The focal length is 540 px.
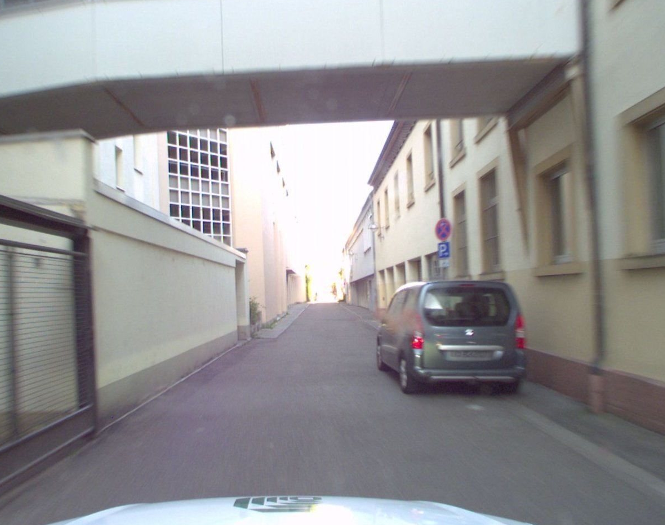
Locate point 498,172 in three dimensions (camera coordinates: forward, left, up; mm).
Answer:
(10957, -3109, 1684)

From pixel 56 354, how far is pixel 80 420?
899mm

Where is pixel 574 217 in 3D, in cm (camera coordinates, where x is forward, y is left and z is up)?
(779, -321, 59)

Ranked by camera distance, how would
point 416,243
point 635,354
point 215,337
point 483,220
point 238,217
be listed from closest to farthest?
1. point 635,354
2. point 483,220
3. point 215,337
4. point 416,243
5. point 238,217

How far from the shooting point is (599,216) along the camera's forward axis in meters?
7.17

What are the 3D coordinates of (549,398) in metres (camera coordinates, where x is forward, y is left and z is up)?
(7.91, -3.00, -1.92)

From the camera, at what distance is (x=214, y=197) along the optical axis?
24.1 m

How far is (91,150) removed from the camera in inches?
243

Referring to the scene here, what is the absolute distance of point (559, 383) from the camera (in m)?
8.39

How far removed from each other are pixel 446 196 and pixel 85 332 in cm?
1151

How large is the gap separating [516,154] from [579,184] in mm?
2052

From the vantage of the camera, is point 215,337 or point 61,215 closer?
point 61,215

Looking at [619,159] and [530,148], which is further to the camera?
[530,148]

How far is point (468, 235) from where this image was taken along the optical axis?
1316cm

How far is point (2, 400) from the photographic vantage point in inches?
216

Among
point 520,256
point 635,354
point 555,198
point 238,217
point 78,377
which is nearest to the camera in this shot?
point 78,377

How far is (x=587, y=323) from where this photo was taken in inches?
297

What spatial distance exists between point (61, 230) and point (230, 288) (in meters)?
10.4

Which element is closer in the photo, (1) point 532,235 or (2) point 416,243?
(1) point 532,235

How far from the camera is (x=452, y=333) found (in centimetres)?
824

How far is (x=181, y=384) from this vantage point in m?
9.07

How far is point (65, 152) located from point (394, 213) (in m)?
20.1

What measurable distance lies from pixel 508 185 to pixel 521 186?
989 millimetres
